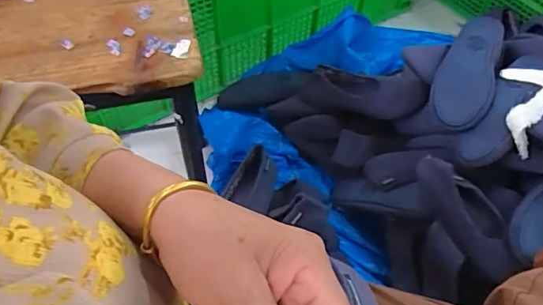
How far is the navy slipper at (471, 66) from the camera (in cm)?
89.4
